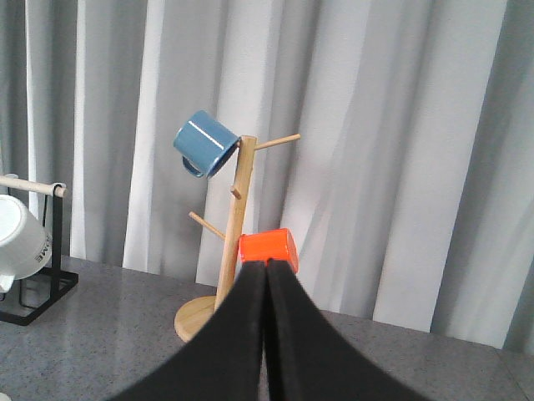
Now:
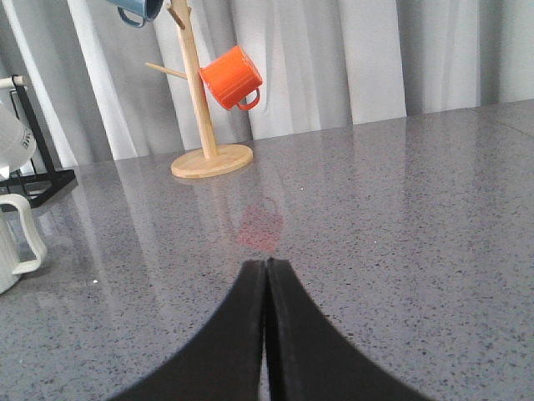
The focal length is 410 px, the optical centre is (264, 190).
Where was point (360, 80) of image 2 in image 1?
[394, 282]
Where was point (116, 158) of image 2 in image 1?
[125, 265]
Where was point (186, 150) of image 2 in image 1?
[196, 285]
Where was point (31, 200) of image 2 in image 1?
[22, 319]
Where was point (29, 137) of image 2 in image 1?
[47, 249]
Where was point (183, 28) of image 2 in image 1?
[238, 198]
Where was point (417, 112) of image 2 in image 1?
[441, 331]
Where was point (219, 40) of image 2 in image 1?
[267, 195]
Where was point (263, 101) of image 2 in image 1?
hidden
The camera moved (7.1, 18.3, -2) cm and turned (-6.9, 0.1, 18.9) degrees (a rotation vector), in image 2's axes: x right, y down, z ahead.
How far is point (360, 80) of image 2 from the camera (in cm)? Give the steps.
Match in image 1: (394, 282)
Lens distortion: small
Without the rotation = (394, 282) rotated by (6.9, -0.1, -18.9) degrees = (406, 186)
Shift in y = 186 − 80 = 106 px
Pixels from centre = 186 − 190 = -4 px
Depth = (focal length × move down − pixels from centre × move ahead) ÷ shift = (410 × 18.3 − (-4) × (-2)) ÷ 106 = (7503 − 8) ÷ 106 = 7495 ÷ 106 = 70.7 cm
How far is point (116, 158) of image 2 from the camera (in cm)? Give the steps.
Match in image 1: (125, 265)
Lens distortion: small
Without the rotation = (125, 265) rotated by (6.9, -0.1, -18.9) degrees = (150, 256)
Shift in y = 256 − 158 = 98 px
Pixels from centre = 256 − 190 = 66 px
Depth = (focal length × move down − pixels from centre × move ahead) ÷ shift = (410 × 18.3 − 66 × (-2)) ÷ 98 = (7503 − (-132)) ÷ 98 = 7635 ÷ 98 = 77.9 cm
